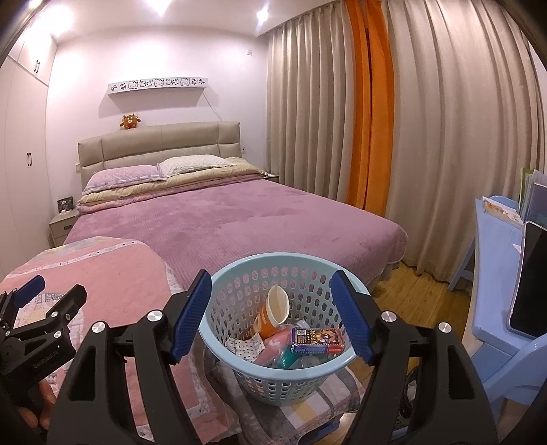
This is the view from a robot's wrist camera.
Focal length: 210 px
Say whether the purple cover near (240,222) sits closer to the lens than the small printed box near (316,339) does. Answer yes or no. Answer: No
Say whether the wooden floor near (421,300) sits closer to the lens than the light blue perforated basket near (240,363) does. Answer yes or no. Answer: No
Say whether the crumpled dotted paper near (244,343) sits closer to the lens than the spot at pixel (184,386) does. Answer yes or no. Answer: No
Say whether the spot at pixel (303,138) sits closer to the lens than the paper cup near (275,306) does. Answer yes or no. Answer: No
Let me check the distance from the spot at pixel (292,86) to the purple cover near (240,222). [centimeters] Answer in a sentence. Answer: The estimated distance from the purple cover near (240,222) to the spot at pixel (292,86) is 192.2 centimeters.
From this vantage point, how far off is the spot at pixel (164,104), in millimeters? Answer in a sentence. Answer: From the viewpoint of this photo, the spot at pixel (164,104) is 1869 millimeters away.
